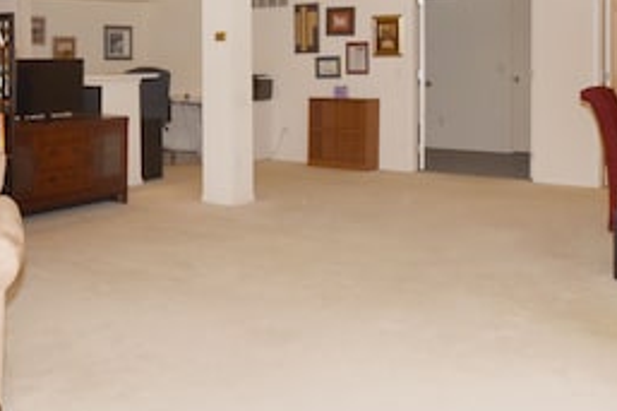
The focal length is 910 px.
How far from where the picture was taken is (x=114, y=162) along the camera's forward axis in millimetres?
8022

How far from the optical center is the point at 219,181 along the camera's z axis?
824 cm

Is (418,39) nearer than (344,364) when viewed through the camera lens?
No

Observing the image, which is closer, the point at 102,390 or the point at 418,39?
the point at 102,390

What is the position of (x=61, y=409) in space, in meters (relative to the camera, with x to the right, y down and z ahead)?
(-0.93, 0.77, 3.36)

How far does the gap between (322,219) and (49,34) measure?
5.37 meters

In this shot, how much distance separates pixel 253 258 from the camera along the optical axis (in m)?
6.05

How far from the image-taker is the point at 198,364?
395 cm

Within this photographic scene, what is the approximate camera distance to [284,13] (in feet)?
37.3

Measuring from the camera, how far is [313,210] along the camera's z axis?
7993 millimetres

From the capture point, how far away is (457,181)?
32.6 ft

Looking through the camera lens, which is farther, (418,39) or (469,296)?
(418,39)

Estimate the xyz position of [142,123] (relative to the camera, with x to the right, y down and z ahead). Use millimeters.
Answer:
(-1722, -847, 9352)

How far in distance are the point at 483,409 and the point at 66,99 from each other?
5.22 meters

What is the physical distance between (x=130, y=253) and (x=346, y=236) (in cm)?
165

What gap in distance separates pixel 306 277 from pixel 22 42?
6498 millimetres

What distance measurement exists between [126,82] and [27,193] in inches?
87.2

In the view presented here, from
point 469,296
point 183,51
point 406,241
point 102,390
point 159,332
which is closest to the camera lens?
point 102,390

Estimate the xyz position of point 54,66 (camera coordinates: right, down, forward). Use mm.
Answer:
(-2177, -1194, 7578)

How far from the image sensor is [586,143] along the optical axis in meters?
9.64

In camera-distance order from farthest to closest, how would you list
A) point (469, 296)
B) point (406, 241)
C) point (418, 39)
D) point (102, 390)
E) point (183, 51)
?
1. point (183, 51)
2. point (418, 39)
3. point (406, 241)
4. point (469, 296)
5. point (102, 390)

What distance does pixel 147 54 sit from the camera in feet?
41.0

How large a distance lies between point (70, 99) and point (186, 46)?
4.68 meters
